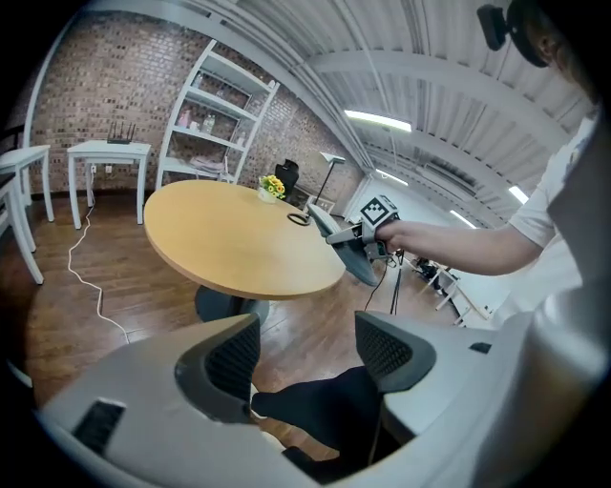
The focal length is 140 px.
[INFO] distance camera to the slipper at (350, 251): 380 millimeters.
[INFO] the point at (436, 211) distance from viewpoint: 4614 millimeters.
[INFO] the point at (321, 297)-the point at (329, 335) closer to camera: The point at (329, 335).
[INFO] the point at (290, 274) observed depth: 437 millimeters.
